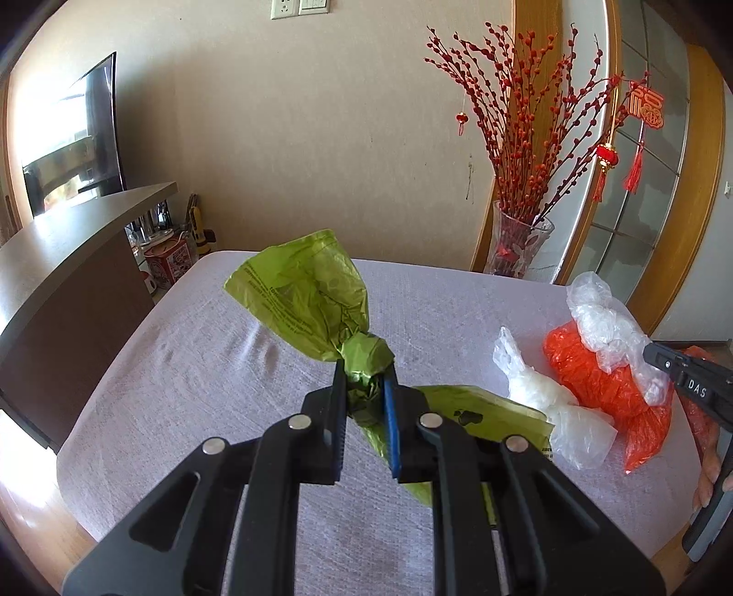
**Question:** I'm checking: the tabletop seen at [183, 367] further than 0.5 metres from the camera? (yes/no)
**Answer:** no

